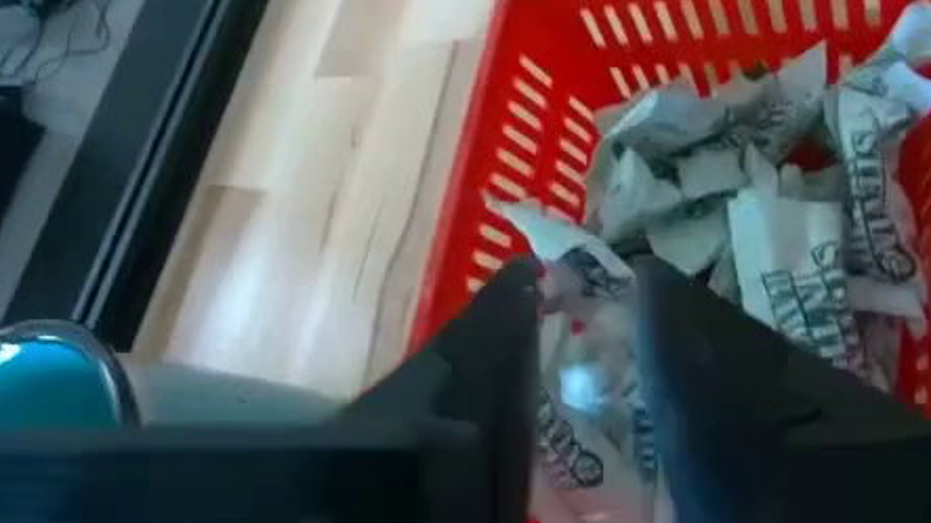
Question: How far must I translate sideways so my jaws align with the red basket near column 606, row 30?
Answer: 0.012m right

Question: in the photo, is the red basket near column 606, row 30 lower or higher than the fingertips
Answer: higher

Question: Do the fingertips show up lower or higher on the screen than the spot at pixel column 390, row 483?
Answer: higher

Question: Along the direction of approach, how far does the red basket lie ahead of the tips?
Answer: about 0.094m

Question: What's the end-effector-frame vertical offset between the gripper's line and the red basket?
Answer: 0.026m up

